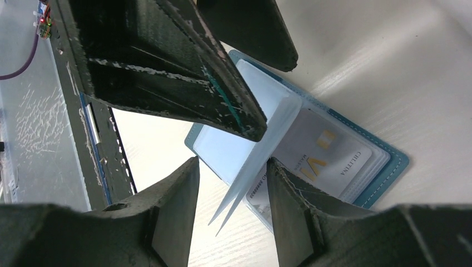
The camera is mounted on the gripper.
What's the distance from the claw tips to the blue card holder near (392, 169)?
(A) 99 mm (B) 32 mm (C) 56 mm

(A) 99 mm

